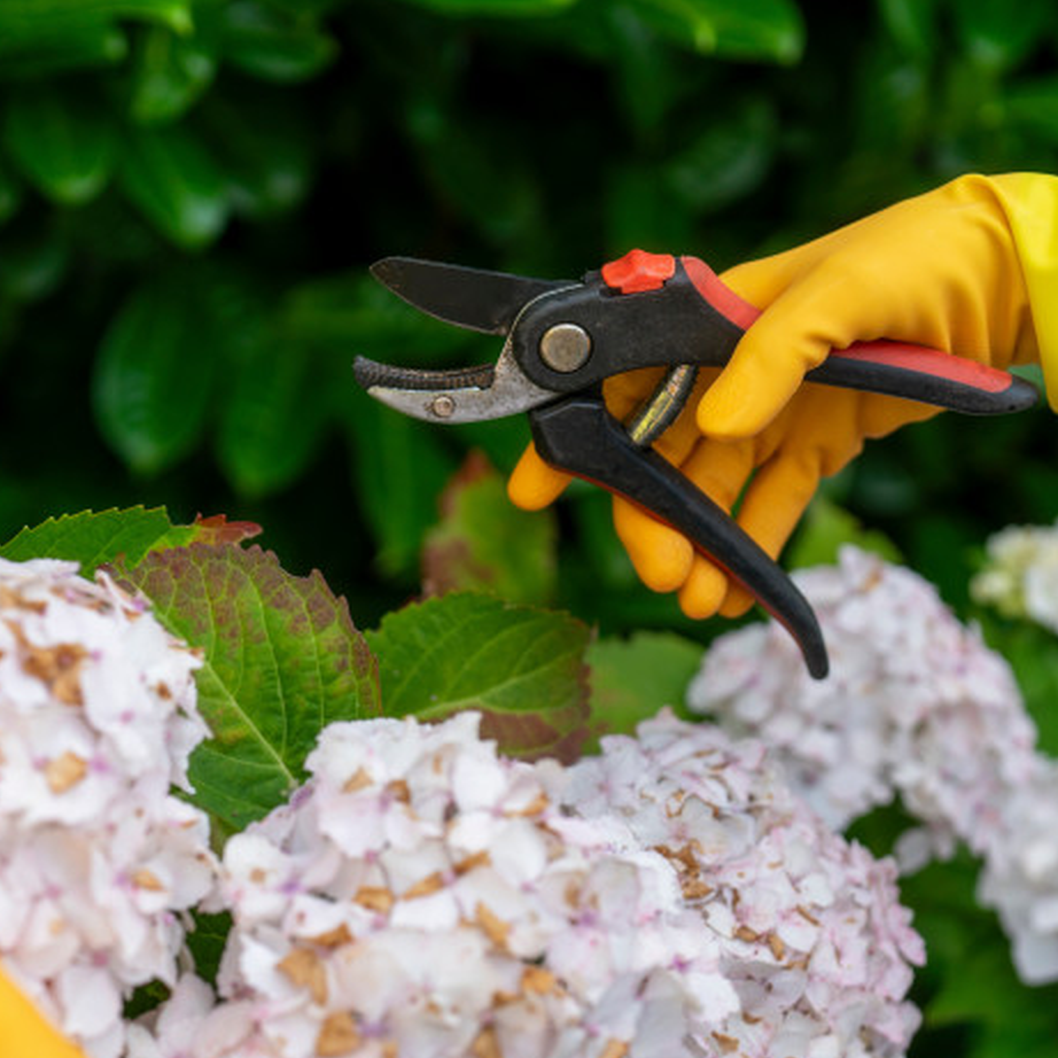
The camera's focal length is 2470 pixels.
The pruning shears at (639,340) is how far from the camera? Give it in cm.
77.6 centimetres
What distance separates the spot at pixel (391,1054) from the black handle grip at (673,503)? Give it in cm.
24.9 centimetres
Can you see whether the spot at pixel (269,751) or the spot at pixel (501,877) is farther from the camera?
the spot at pixel (269,751)
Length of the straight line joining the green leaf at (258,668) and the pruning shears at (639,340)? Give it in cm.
16.7 centimetres
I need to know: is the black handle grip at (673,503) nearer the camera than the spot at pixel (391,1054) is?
no
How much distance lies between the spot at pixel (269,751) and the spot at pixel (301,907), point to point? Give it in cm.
10.3 centimetres
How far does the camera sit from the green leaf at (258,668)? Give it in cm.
71.5 centimetres
